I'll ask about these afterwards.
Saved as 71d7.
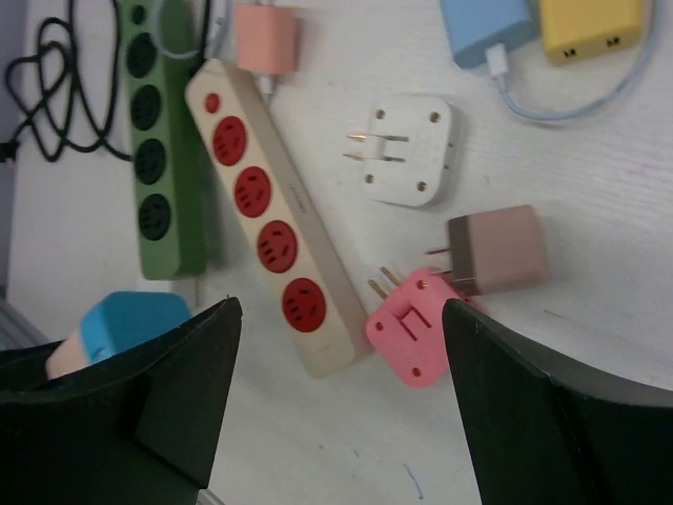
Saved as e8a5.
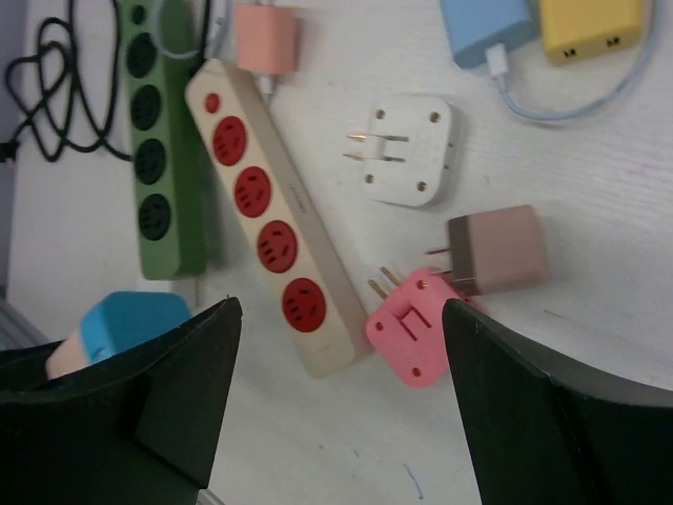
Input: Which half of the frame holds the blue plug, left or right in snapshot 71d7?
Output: right
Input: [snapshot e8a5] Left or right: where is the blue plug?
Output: right
